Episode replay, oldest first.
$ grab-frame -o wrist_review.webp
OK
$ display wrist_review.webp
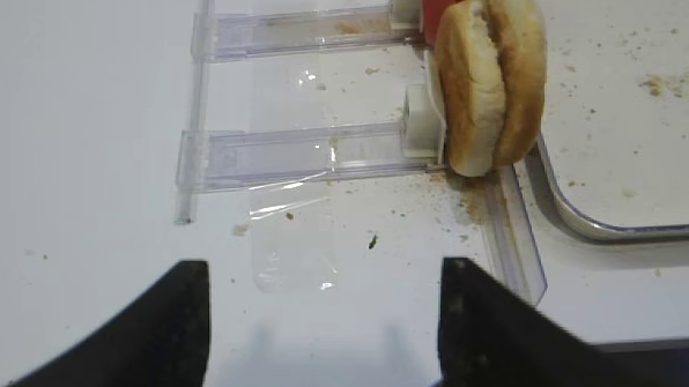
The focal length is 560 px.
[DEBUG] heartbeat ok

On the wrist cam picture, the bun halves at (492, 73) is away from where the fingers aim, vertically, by 0.7 inches up.
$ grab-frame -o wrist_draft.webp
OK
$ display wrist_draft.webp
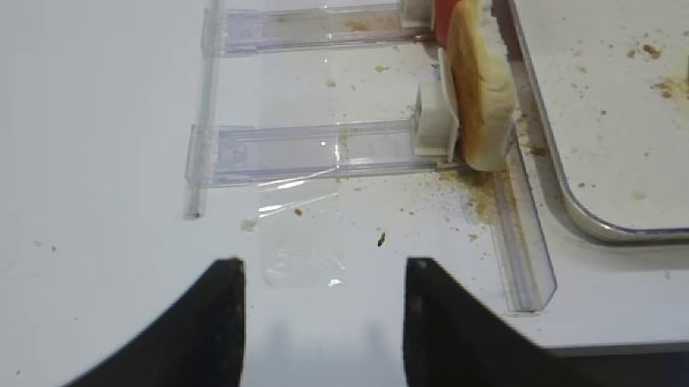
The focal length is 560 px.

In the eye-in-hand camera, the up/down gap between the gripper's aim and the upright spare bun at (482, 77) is 0.6 inches up.
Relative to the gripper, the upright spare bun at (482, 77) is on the right.
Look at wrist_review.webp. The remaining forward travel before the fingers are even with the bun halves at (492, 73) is 5.7 inches.
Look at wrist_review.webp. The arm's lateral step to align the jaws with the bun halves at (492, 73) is 3.0 inches to the right.
